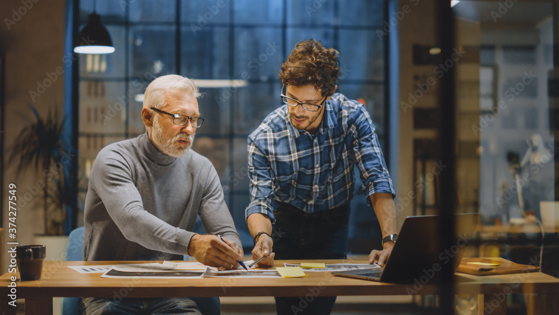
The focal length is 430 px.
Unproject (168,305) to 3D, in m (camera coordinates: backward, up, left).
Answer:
(-1.50, -0.52, 0.39)

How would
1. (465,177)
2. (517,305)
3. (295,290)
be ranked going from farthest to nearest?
(517,305)
(295,290)
(465,177)

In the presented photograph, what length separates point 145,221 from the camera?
1482 mm

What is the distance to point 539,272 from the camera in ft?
4.64

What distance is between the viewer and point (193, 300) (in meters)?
1.74

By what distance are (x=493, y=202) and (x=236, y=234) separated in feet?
6.02

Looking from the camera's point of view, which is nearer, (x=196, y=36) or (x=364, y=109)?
(x=364, y=109)

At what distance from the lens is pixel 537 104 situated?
13.6 feet

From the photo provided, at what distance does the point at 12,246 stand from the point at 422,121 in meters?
3.60

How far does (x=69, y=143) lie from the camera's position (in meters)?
3.84

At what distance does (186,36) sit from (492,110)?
9.15 feet

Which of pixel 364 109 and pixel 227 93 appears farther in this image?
pixel 227 93

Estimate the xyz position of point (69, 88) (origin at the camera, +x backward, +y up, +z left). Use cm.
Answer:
(-392, 63, 192)

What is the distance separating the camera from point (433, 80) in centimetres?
409

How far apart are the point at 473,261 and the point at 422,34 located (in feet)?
10.5

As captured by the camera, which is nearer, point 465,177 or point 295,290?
point 465,177

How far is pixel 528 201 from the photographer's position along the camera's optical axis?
14.1 feet

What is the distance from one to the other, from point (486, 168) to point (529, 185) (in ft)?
4.58

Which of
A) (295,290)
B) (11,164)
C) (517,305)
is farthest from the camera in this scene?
(11,164)

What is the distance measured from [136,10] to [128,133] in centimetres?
113

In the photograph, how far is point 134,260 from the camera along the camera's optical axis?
5.56 feet

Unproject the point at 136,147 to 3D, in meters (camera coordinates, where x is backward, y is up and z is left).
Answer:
(-1.86, 0.04, 0.62)

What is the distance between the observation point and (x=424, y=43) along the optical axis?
4176 mm
